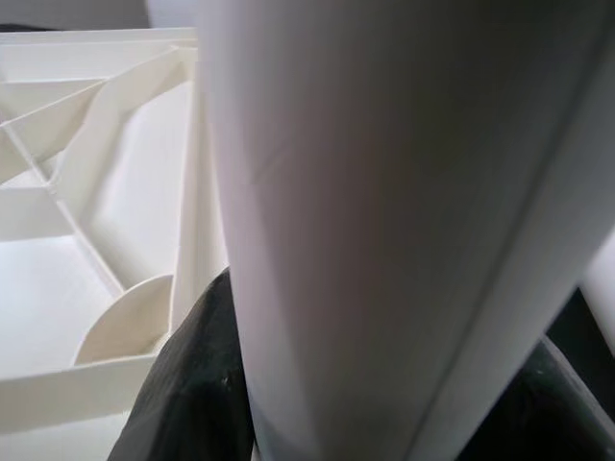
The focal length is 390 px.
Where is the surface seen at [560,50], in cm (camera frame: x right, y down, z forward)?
(2.6, -1.8, 3.9)

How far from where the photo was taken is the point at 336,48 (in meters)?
0.042

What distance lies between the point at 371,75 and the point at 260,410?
0.052 meters

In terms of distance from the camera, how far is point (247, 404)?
0.205 ft

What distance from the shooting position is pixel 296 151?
48 mm

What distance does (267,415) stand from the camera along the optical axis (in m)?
0.061

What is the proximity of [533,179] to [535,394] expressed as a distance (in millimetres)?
36

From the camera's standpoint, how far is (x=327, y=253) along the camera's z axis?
0.051 m

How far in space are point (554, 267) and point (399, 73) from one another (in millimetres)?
35

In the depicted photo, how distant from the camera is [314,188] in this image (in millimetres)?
49

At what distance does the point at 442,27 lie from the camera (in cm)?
3.9

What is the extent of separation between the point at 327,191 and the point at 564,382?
0.159 feet

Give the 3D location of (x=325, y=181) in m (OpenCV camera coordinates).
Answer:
(0.002, -0.005, 0.048)

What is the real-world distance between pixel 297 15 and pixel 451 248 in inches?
1.30

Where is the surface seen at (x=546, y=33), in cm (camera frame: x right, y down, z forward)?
(2.4, -1.9, 3.9)

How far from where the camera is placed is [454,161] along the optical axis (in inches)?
1.72

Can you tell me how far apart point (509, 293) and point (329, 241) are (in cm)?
2.6

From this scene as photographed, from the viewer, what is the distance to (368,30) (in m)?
0.040
